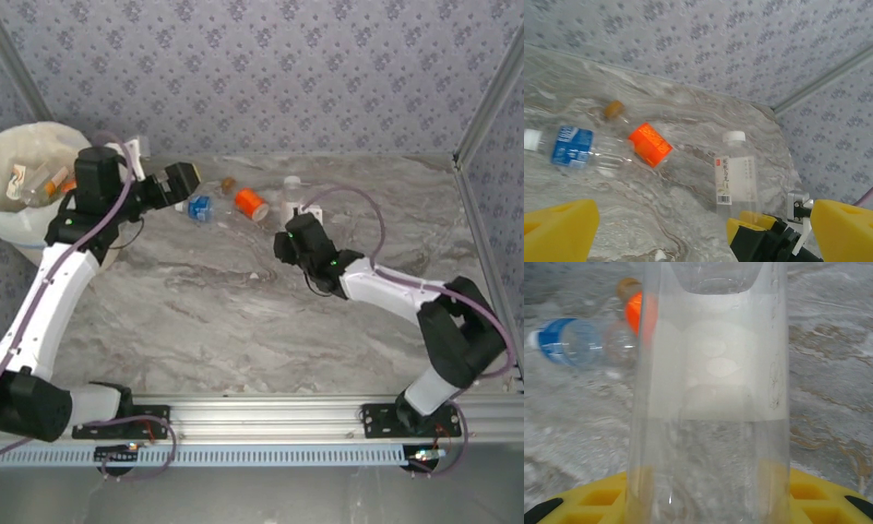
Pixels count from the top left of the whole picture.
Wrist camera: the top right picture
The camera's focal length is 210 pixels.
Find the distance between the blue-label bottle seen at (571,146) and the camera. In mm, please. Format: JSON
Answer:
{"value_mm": 318}
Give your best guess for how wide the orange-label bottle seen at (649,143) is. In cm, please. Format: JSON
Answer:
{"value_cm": 7.7}
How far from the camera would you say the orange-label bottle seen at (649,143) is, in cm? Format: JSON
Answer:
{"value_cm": 41.3}
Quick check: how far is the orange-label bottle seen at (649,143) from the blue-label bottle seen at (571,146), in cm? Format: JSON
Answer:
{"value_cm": 13.3}
